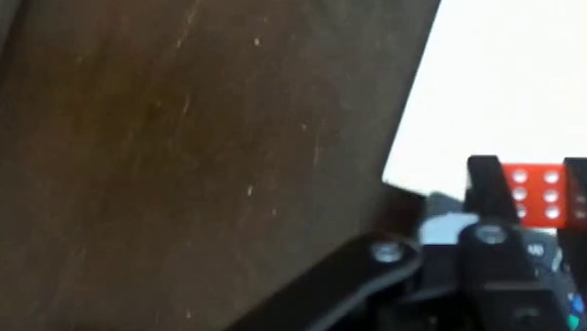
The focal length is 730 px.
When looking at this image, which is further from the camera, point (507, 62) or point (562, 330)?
point (507, 62)

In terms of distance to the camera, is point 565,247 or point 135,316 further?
point 135,316

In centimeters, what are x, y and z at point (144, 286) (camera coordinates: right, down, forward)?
(-5.1, 4.2, 26.7)

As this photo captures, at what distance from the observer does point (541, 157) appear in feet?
0.951

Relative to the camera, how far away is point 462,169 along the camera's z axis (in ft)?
0.935

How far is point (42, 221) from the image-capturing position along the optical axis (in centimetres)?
25.7

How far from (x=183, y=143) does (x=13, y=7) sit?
0.225 ft

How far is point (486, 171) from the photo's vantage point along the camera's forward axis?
0.154 metres

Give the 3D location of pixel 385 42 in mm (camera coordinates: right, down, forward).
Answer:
(35, -47, 275)

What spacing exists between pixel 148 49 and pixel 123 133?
1.19 inches

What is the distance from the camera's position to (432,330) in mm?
122

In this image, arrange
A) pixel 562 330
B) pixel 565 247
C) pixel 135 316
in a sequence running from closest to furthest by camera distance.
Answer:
pixel 562 330, pixel 565 247, pixel 135 316

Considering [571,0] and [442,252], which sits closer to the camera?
[442,252]

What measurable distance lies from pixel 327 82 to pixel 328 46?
0.045 feet

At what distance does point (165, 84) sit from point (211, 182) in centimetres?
3.8

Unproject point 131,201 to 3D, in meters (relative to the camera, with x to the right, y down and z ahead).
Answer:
(-0.055, 0.012, 0.263)

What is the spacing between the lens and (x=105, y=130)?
0.257 metres

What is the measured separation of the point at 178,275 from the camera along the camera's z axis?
0.270 m

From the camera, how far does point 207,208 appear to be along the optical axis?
269mm

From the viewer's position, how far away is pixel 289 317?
0.105 metres

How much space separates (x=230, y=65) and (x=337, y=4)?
0.046m

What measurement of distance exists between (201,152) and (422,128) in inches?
3.31

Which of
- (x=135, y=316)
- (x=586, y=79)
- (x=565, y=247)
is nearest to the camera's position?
(x=565, y=247)
